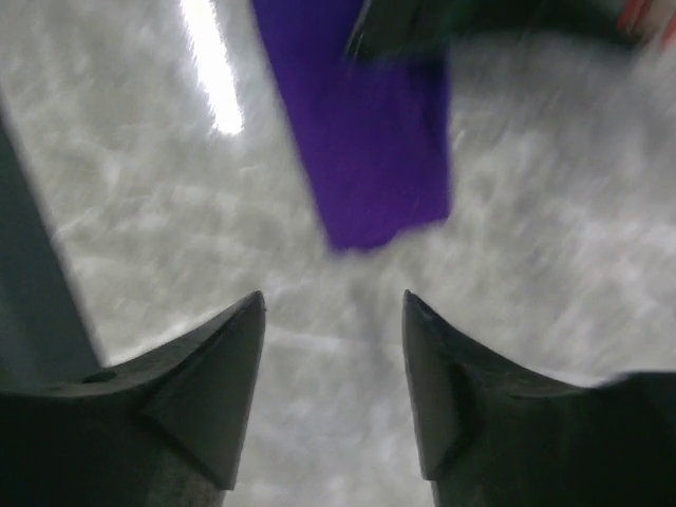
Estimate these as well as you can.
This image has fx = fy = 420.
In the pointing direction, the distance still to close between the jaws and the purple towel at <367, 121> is 5.0 inches.
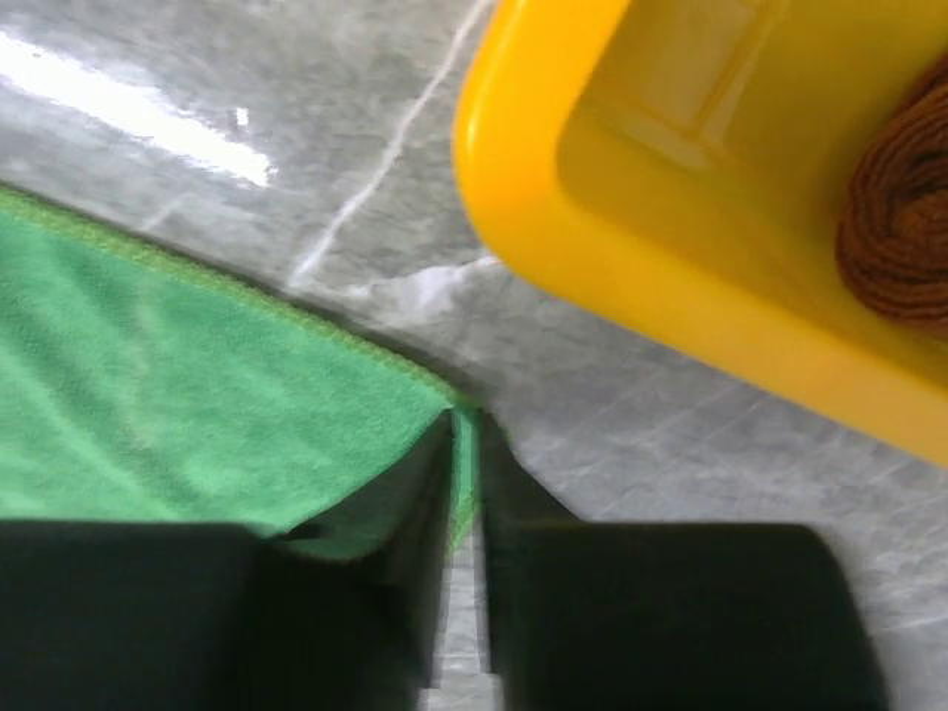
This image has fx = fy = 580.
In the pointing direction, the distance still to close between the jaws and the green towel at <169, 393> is 0.5 inches.
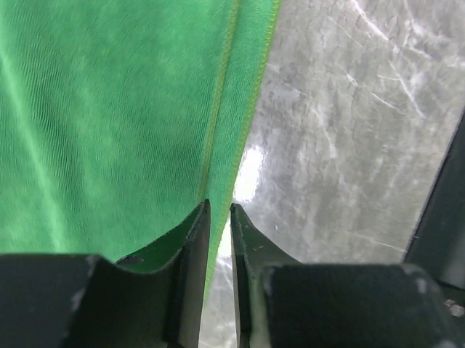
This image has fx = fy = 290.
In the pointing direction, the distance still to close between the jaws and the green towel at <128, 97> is 2.7 inches.
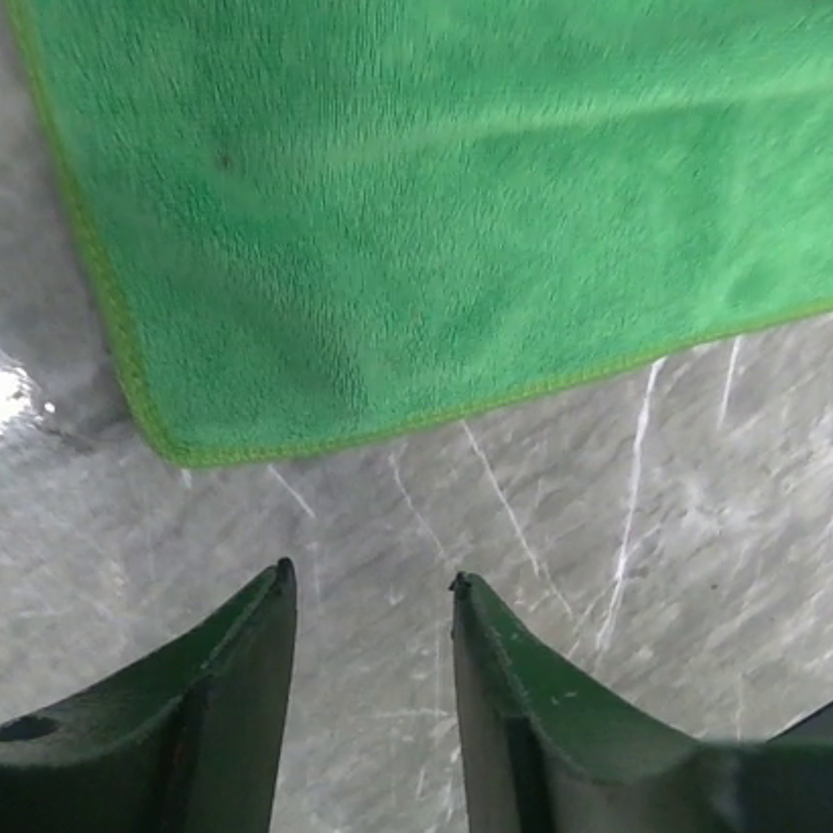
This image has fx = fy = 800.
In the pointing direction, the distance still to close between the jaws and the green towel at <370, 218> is 2.9 inches.
